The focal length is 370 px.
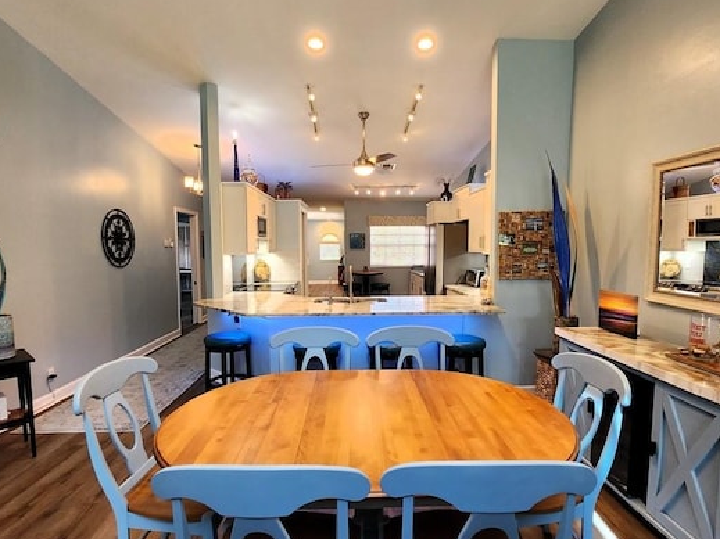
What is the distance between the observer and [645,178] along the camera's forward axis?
8.24 feet

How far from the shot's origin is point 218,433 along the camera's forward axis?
4.47 feet

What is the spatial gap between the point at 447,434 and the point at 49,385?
3.89m

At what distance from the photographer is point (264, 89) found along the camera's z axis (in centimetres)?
388

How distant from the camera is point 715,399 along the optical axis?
1.45m

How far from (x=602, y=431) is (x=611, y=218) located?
1638 mm

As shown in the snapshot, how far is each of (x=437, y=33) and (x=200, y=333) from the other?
229 inches

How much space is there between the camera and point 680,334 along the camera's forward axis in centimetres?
222

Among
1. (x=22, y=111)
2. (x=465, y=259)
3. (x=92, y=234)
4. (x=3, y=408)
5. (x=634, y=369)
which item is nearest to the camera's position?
(x=634, y=369)

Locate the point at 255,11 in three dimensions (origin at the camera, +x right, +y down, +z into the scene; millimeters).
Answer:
(-779, -1950, 2811)

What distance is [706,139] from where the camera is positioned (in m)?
2.06

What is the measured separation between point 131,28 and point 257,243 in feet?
8.23

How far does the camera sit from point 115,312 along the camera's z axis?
458cm

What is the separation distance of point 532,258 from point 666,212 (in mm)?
1163

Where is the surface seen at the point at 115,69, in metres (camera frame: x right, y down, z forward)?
(-2.35, -1.93, 3.64)

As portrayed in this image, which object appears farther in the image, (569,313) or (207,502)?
(569,313)

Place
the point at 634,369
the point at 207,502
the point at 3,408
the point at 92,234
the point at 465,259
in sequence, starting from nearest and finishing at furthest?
the point at 207,502 < the point at 634,369 < the point at 3,408 < the point at 92,234 < the point at 465,259

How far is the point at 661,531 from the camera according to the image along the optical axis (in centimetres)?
175

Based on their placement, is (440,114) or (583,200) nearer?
(583,200)

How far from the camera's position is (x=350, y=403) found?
160 centimetres

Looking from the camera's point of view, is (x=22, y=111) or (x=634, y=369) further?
(x=22, y=111)

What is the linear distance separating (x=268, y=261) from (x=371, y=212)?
13.3ft

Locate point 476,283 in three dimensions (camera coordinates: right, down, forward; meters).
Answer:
(1.71, 0.20, 5.31)
